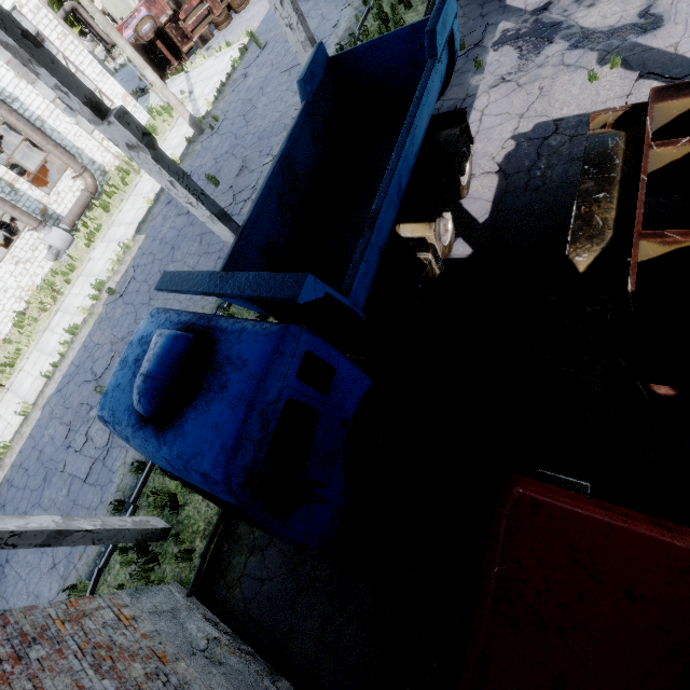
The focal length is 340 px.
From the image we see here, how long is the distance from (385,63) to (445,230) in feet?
11.7

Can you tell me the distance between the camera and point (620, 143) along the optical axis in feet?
16.6

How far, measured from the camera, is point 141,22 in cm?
2236

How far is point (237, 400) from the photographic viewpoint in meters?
3.34

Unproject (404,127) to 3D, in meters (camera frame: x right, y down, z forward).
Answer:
(0.89, -3.22, 5.11)

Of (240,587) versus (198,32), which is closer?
(240,587)

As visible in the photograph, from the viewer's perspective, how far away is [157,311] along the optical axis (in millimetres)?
4848

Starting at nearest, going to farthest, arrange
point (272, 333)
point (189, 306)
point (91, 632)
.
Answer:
point (272, 333) < point (91, 632) < point (189, 306)

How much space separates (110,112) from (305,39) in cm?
628

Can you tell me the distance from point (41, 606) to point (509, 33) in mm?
16053

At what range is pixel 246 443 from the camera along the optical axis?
3211mm

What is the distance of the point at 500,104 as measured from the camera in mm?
8539

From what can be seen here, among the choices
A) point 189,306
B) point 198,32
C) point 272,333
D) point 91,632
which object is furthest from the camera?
point 198,32

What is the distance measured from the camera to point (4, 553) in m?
10.5

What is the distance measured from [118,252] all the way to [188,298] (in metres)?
6.63

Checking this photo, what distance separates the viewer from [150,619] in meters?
5.83

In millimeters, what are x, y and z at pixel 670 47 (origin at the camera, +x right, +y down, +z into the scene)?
(6577, -6010, 6980)

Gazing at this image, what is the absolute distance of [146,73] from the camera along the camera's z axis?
49.0 feet

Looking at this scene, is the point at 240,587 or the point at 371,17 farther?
the point at 371,17

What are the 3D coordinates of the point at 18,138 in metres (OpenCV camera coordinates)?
(-28.91, -18.30, 30.58)

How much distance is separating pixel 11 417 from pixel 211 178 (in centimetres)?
1278

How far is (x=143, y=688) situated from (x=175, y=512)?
372cm

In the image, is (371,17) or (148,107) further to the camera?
(148,107)
